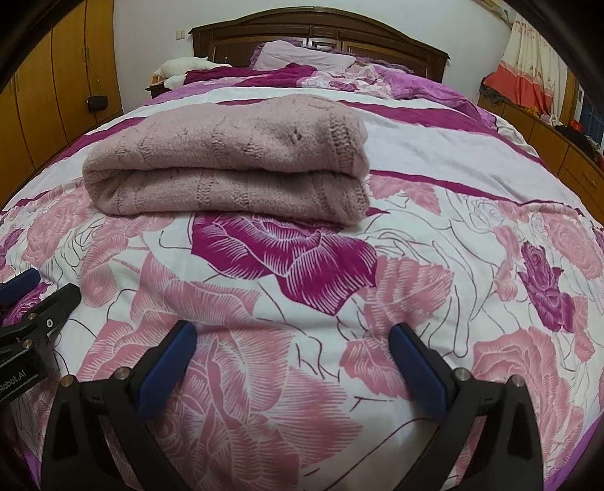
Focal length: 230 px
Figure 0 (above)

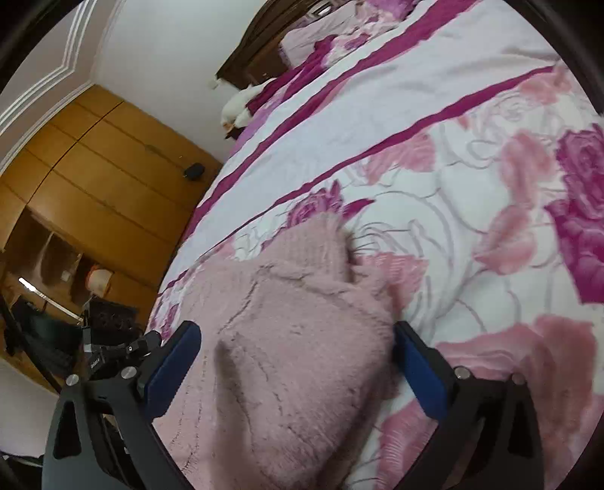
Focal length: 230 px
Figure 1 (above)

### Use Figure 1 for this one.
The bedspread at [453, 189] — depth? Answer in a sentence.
Seen from the camera, the bedspread at [453, 189] lies at a depth of 3.7 inches.

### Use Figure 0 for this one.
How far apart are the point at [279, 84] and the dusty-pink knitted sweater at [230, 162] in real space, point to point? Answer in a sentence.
Measured point to point, the point at [279, 84] and the dusty-pink knitted sweater at [230, 162] are 24.9 inches apart.

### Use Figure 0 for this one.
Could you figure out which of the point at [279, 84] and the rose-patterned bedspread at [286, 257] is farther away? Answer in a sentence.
Between the point at [279, 84] and the rose-patterned bedspread at [286, 257], the object deeper in the scene is the point at [279, 84].

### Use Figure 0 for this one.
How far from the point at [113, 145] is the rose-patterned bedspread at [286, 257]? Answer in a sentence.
The distance separating the rose-patterned bedspread at [286, 257] and the point at [113, 145] is roughly 6.0 inches.

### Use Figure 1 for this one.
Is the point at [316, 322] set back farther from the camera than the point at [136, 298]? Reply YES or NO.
NO

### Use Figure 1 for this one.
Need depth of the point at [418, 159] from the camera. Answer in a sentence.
From the lens, the point at [418, 159] is about 4.8 inches away.

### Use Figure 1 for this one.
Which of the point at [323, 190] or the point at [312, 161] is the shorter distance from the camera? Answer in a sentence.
Of the point at [323, 190] and the point at [312, 161], nearest the camera position is the point at [323, 190].

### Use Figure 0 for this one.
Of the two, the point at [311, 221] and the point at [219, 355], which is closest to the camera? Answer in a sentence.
Checking the point at [311, 221] against the point at [219, 355], the one with less depth is the point at [219, 355].

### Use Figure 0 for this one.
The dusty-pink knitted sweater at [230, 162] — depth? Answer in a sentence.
From where the picture was taken, the dusty-pink knitted sweater at [230, 162] is about 4.8 inches away.

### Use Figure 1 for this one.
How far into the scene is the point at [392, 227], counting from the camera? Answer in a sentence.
The scene depth at the point at [392, 227] is 4.7 inches.

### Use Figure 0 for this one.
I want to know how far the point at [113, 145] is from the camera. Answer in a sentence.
The camera is separated from the point at [113, 145] by 4.5 inches.

